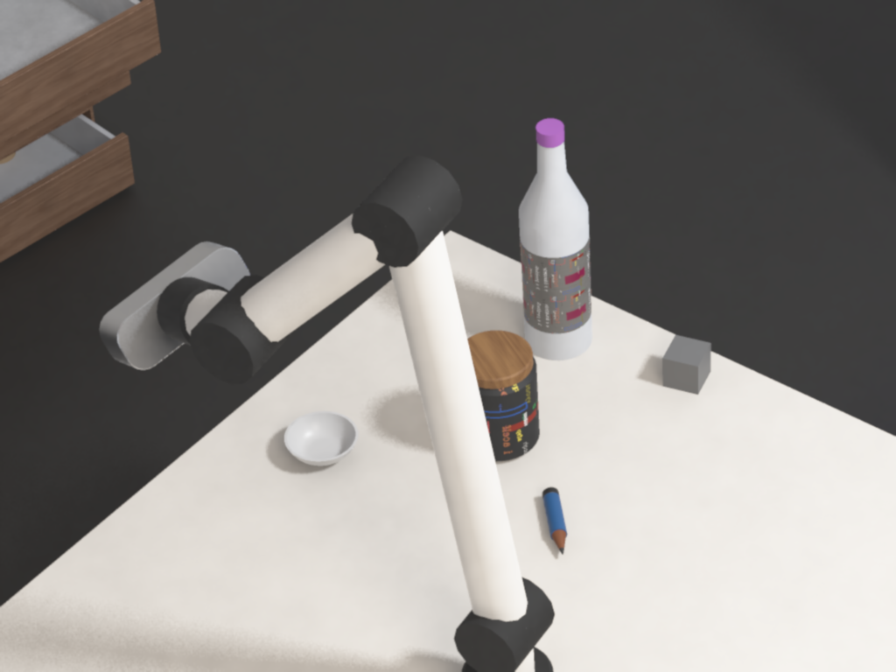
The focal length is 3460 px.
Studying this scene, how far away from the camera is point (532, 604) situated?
341.9 centimetres

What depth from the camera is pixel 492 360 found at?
3705mm

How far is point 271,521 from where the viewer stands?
371.1 centimetres

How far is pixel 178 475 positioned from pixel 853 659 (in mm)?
772

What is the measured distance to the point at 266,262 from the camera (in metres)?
4.994

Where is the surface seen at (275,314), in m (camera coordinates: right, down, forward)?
(-0.159, -0.020, 3.184)

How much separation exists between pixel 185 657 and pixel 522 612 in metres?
0.384

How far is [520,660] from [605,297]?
154.7cm

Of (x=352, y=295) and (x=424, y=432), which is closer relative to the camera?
(x=424, y=432)

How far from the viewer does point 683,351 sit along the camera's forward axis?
3821mm

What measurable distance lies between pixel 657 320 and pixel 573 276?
1057mm

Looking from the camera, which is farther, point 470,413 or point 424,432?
point 424,432

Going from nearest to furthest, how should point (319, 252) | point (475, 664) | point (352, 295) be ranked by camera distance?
point (319, 252), point (475, 664), point (352, 295)

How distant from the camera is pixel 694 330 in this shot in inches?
190.31

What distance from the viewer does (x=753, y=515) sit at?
3679 millimetres

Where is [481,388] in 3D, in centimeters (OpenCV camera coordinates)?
(3.6, 5.6, 369.5)

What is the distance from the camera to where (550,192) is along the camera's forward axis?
3.748m

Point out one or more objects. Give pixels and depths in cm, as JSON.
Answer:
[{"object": "block", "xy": [686, 364], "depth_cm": 380.6}, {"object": "bottle", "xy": [555, 255], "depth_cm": 378.3}]
